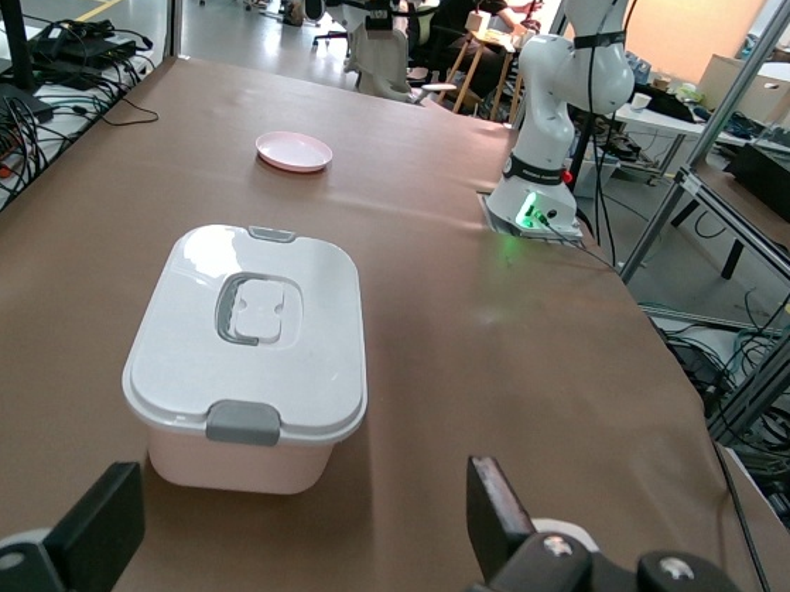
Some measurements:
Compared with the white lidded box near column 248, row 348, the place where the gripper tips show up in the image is lower.
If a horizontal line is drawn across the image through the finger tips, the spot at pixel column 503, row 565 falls below it.
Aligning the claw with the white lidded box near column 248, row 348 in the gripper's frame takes 87 mm left and 61 mm down.
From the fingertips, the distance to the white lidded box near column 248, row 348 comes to 409 mm.
